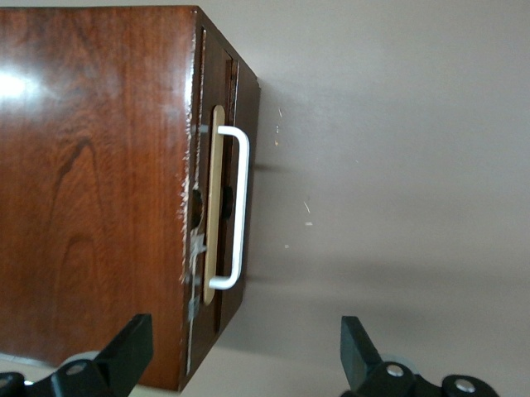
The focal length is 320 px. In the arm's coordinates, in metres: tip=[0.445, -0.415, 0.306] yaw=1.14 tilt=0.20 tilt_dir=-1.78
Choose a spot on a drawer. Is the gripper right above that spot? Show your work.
Drawer: at (222, 206)
Going straight down, the gripper lands at: (302, 216)
Gap right in the picture ≈ -0.074 m
Gap up in the picture ≈ 0.033 m
Picture right, in the arm's axes = (cos(yaw), sin(yaw)) = (cos(1.14), sin(1.14)) = (0.418, 0.909)
Picture up, in the arm's axes = (-sin(yaw), cos(yaw)) = (-0.909, 0.418)
Move = gap right × picture right + gap up × picture up = -0.074 × (0.418, 0.909) + 0.033 × (-0.909, 0.418) = (-0.061, -0.053) m
New position = tip + move = (0.445, -0.415) + (-0.061, -0.053) = (0.384, -0.468) m
Distance to move = √((-0.061)² + (-0.053)²) = 0.081 m
Lined up (within 0.02 m)? 0.081 ≥ 0.02, so no
